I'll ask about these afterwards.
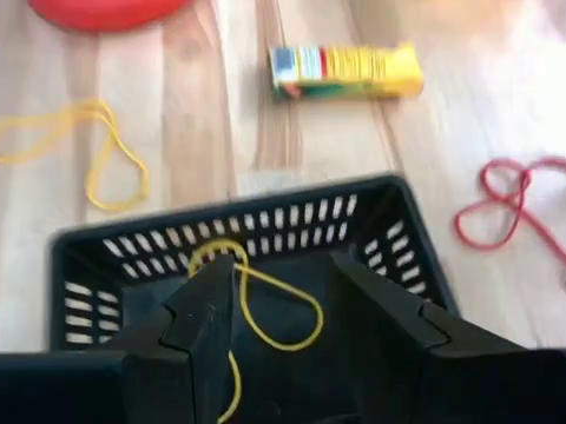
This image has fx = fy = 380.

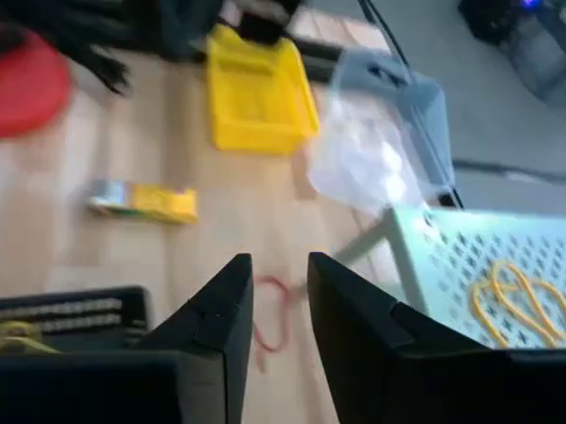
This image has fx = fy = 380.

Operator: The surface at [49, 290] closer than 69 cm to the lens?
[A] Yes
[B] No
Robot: A
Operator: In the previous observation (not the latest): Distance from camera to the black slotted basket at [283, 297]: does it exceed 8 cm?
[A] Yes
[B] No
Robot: A
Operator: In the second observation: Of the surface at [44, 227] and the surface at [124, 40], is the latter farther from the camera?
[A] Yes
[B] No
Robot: A
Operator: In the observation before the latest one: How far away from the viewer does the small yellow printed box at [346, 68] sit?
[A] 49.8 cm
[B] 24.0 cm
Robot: B
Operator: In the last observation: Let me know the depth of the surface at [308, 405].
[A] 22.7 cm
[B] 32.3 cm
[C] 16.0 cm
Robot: B
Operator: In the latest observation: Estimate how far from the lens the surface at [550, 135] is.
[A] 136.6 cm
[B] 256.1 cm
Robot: B
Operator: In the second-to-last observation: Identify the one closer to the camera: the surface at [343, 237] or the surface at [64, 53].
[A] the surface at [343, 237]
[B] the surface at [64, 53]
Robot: A
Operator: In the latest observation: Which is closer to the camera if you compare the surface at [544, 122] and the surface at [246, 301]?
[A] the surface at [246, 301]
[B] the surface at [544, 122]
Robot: A
